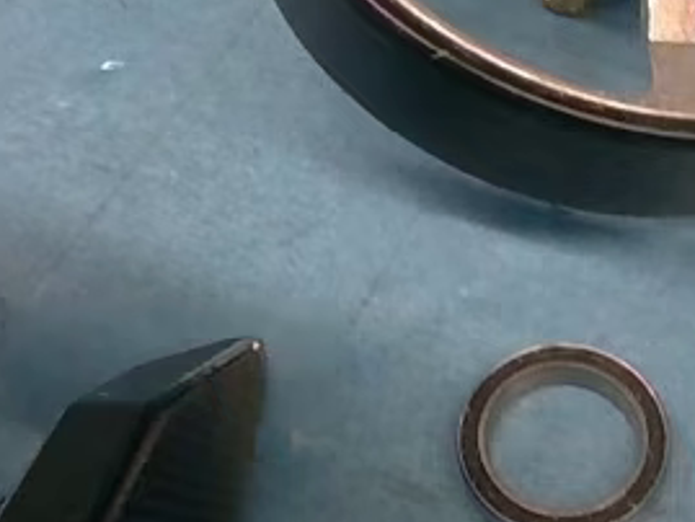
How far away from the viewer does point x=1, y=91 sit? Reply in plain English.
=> The depth of point x=1, y=91 is 6 inches.
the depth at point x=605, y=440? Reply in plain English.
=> From where the picture was taken, point x=605, y=440 is about 4 inches away.
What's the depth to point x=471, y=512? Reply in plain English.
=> As far as I can tell, point x=471, y=512 is 4 inches from the camera.
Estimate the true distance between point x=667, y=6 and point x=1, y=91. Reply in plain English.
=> Between point x=667, y=6 and point x=1, y=91, the distance is 4 inches.
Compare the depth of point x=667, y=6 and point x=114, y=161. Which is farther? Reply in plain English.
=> Given point x=667, y=6 and point x=114, y=161, the farther one from the lens is point x=114, y=161.
